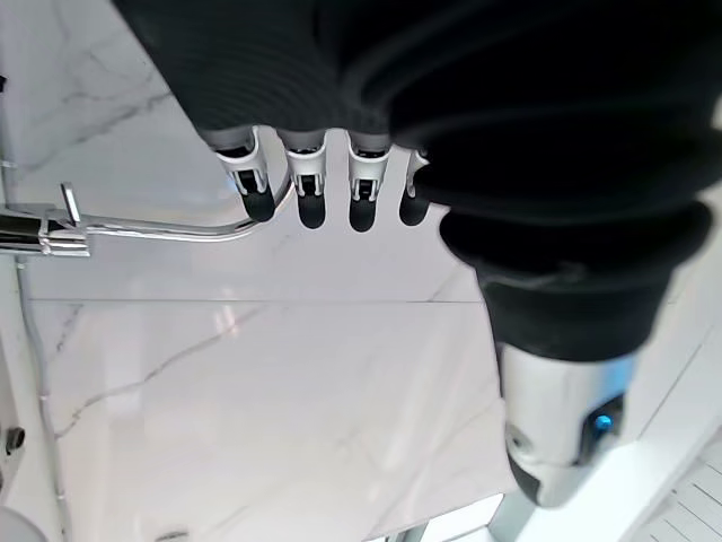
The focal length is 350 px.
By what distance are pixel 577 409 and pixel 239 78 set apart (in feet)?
0.298

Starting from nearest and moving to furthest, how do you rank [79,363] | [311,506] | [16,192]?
[16,192]
[79,363]
[311,506]

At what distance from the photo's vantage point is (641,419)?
1166 mm

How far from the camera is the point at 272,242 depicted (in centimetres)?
55.0

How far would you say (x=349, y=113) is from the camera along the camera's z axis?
6.4 centimetres

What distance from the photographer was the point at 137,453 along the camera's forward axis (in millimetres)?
608

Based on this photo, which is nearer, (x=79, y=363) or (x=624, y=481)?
(x=79, y=363)

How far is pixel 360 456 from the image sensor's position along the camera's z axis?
2.880ft

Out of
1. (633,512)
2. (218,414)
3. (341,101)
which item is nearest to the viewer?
(341,101)

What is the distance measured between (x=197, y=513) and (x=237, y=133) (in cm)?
87.5

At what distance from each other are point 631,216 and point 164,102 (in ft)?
1.711

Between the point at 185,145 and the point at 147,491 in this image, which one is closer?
the point at 185,145

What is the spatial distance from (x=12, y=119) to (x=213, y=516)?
770 millimetres

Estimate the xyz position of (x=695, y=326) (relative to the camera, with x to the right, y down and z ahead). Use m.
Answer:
(0.983, 0.107, 1.040)

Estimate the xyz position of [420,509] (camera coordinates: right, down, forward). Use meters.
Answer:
(0.169, 0.706, 1.129)

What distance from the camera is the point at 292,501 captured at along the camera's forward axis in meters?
0.838

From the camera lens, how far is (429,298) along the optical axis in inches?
29.29

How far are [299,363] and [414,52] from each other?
0.655 m

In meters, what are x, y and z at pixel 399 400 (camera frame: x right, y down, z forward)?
(0.078, 0.265, 0.849)

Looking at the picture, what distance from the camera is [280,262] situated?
0.569 metres

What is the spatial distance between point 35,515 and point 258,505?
411 mm

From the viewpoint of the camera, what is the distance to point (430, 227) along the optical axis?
0.666 meters

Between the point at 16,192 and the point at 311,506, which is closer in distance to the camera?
the point at 16,192
